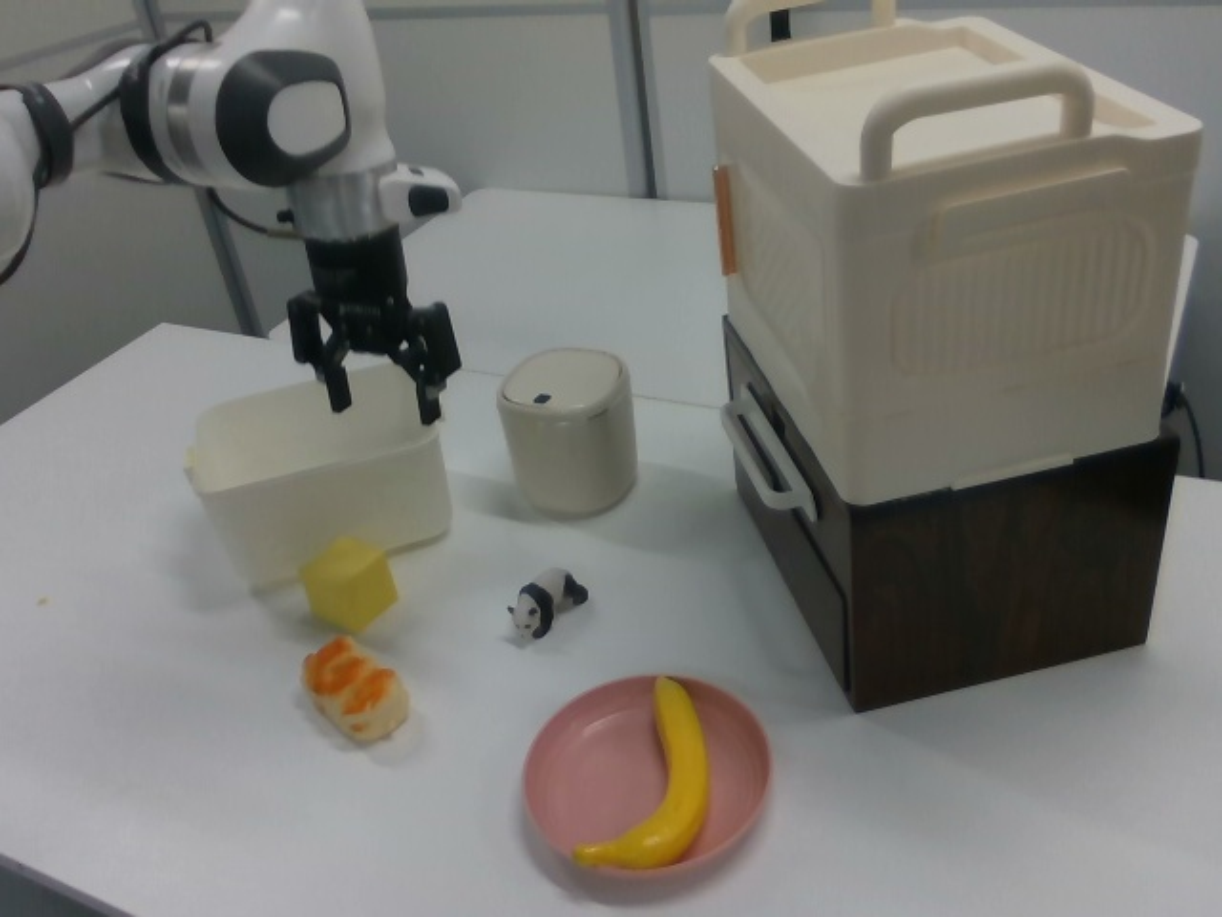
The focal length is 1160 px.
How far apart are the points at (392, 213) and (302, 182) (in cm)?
7.0
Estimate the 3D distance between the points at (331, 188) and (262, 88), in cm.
11.3
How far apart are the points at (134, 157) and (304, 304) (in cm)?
19.4
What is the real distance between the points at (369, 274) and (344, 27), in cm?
18.2
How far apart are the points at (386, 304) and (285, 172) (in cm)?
16.0
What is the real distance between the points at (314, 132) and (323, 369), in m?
0.25
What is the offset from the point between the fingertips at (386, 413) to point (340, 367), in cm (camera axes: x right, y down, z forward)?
-4.1, -4.0, 0.5
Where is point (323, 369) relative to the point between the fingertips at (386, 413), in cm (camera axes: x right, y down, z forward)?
-5.2, -3.7, -1.1
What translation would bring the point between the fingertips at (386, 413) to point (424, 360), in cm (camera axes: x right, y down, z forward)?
3.9, -4.3, -3.5
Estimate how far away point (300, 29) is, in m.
0.80
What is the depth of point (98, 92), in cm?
79.4
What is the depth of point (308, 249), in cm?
91.0
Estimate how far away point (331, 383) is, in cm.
99.6
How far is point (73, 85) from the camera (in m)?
0.78
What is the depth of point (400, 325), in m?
0.94
